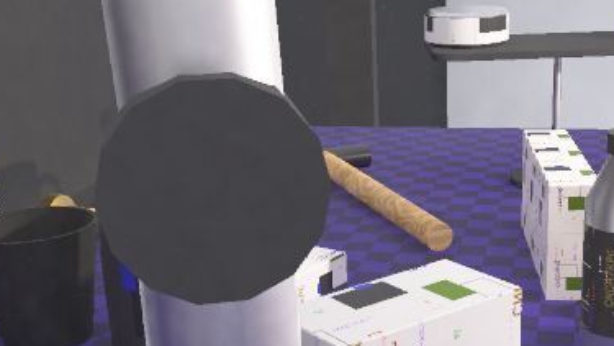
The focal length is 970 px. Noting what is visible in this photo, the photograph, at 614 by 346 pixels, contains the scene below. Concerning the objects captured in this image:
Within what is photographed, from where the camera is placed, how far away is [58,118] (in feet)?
3.729

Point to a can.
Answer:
(467, 27)

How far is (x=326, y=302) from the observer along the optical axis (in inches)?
20.44

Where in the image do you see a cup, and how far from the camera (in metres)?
(38,276), 0.651 metres

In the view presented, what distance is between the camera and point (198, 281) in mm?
353

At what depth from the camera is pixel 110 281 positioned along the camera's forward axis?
60.4cm
